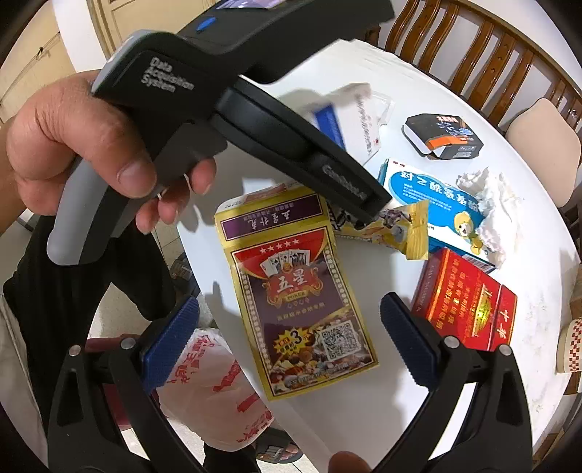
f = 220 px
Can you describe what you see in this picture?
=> A hand holds a black gripper over a white table scattered with small boxes, packets and a crumpled tissue, with wooden chairs around it.
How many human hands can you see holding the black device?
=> One
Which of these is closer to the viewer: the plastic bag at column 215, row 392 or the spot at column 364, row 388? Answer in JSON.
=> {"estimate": "spot at column 364, row 388"}
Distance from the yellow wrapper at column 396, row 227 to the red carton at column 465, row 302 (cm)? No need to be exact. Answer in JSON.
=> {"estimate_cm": 7}
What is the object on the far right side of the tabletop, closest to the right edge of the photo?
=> A red box
